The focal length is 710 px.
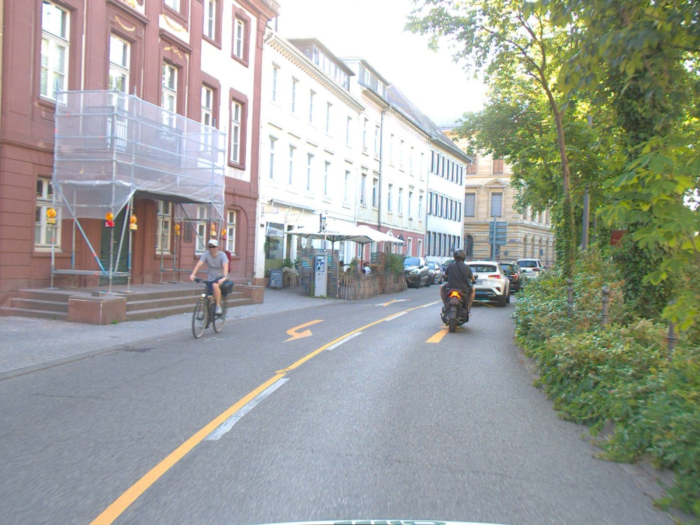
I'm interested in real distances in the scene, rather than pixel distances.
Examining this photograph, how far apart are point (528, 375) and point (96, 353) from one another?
21.6ft

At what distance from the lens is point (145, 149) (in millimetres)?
17120

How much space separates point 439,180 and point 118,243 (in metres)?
47.5

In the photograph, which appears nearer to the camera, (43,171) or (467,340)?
(467,340)

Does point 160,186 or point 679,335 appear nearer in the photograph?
point 679,335

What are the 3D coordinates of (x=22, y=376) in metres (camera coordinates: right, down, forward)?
(-4.19, 1.39, 9.08)

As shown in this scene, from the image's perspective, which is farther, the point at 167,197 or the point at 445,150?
the point at 445,150

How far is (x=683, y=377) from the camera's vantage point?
219 inches

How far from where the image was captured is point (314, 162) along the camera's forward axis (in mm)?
35946

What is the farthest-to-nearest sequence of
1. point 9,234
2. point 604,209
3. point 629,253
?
point 9,234 → point 629,253 → point 604,209

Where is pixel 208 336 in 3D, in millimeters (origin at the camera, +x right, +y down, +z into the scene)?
(-2795, 1387, 13952)

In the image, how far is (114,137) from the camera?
635 inches

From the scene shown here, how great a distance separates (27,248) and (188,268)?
24.7ft

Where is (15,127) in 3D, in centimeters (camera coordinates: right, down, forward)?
(-730, -280, 1543)

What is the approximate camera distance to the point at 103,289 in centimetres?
1807

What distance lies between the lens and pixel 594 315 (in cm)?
991

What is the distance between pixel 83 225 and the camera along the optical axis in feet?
58.6

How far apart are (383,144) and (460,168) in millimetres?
25412

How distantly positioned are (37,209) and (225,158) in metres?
10.3

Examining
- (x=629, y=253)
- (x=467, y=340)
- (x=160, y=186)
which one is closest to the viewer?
(x=629, y=253)

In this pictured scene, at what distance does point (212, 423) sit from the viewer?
6555 millimetres

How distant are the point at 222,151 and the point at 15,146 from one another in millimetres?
6790

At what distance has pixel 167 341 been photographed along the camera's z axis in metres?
13.1
